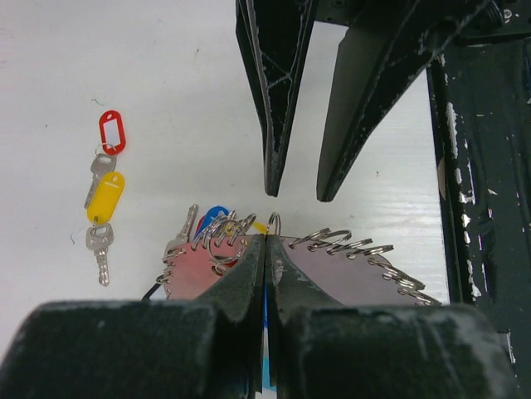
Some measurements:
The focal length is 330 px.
### Provide the 3D position vector of the blue-tagged key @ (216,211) in the camera's frame, axes x right, y down, z forward, in millimeters.
-44, 10, 265

### If the camera's axes are x right, y down, z forward, what are the coordinates of the red tag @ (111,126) relative to the camera, in millimeters?
-152, -69, 307

